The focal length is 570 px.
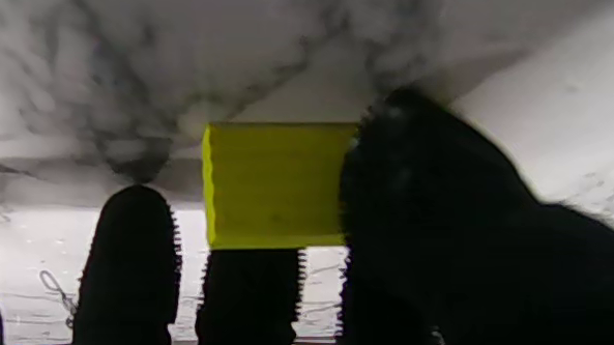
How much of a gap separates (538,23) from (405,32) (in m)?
0.02

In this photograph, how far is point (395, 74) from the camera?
0.09m

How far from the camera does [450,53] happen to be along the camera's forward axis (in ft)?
0.27

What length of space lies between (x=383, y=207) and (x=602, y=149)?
0.07 m

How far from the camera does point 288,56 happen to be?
7.7cm

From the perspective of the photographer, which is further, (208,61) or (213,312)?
(213,312)

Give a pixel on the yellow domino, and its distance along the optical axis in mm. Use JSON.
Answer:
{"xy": [273, 184], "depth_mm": 92}

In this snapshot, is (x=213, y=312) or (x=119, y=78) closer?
(x=119, y=78)

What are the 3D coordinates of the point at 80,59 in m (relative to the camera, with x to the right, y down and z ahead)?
(-0.029, -0.014, 0.071)

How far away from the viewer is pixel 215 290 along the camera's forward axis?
10.2cm

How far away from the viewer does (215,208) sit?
0.296 ft

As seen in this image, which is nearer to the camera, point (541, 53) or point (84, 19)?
point (84, 19)

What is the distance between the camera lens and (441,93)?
0.09m

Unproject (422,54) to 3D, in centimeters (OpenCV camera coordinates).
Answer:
(1.5, -1.5, 8.1)

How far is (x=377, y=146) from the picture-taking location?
81mm

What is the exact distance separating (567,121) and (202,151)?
64mm

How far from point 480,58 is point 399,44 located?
0.044ft

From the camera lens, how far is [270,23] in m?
0.07
